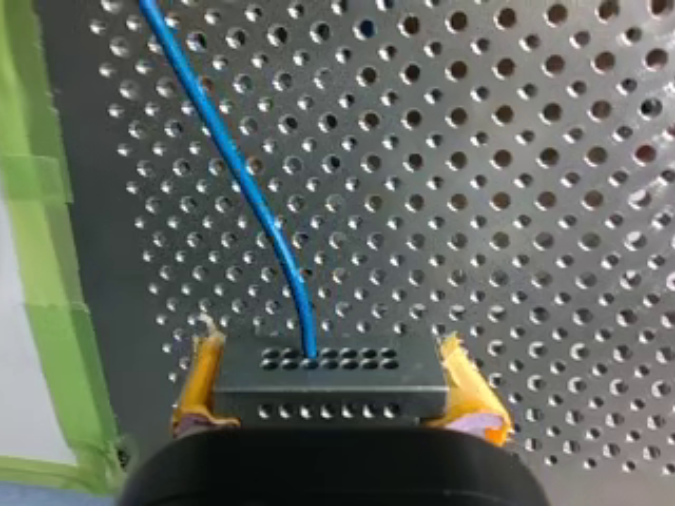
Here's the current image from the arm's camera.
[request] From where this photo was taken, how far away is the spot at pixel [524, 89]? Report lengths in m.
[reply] Approximately 0.286 metres.
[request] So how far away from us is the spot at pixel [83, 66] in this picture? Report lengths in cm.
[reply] Roughly 31.9 centimetres.
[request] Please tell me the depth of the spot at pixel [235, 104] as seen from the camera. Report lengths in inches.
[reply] 12.3 inches from the camera.
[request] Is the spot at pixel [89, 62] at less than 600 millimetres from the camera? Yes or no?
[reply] yes
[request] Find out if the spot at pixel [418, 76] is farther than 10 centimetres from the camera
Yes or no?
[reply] yes
